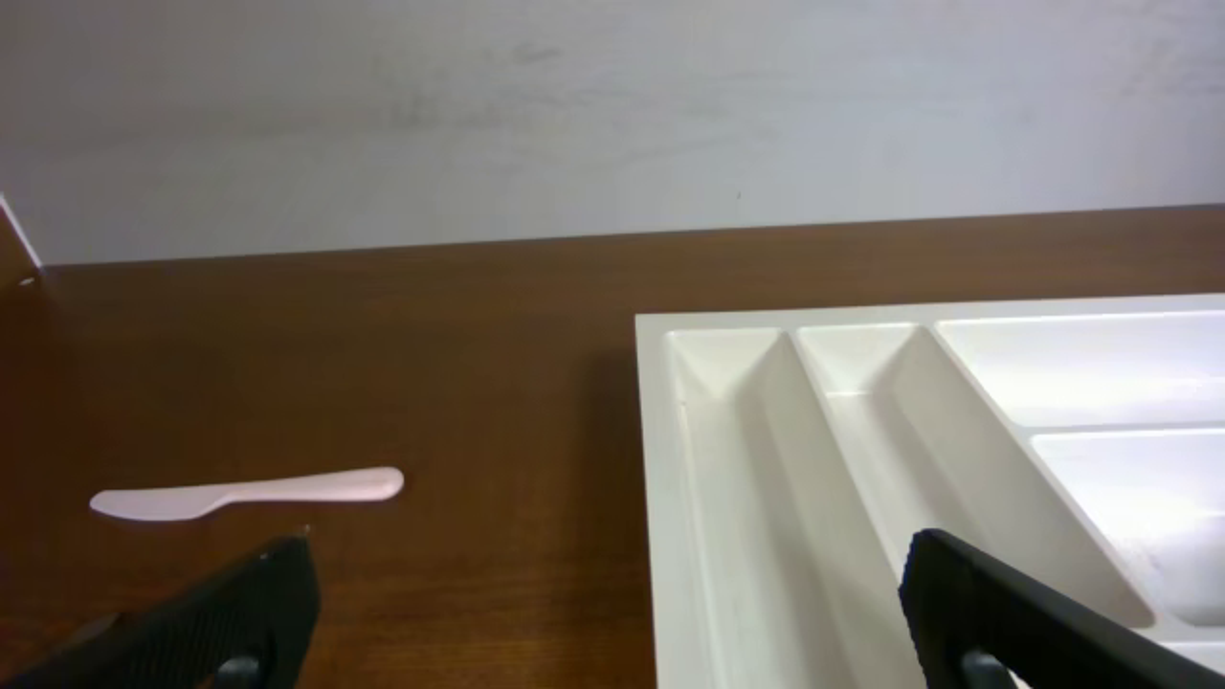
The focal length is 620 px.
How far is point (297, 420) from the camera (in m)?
0.395
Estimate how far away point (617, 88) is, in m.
0.552
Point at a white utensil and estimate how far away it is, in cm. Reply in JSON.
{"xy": [368, 485], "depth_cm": 34.0}
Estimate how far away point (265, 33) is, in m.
0.518
